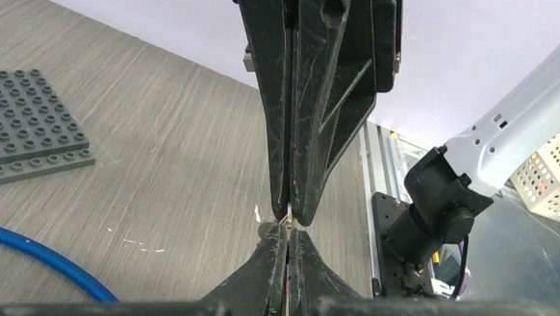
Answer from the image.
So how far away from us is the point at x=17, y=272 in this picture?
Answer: approx. 33.6 centimetres
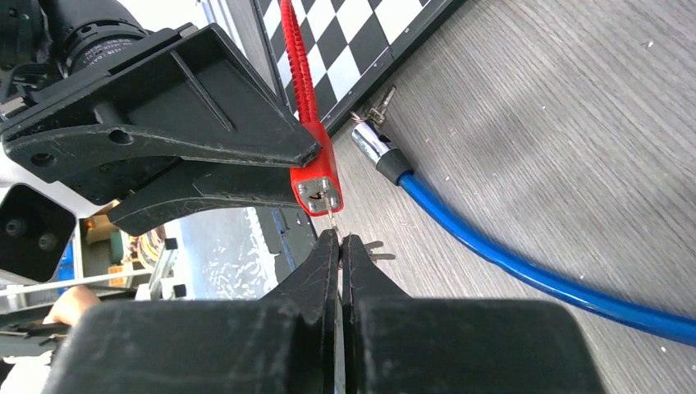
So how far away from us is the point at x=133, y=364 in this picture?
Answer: approx. 3.1 centimetres
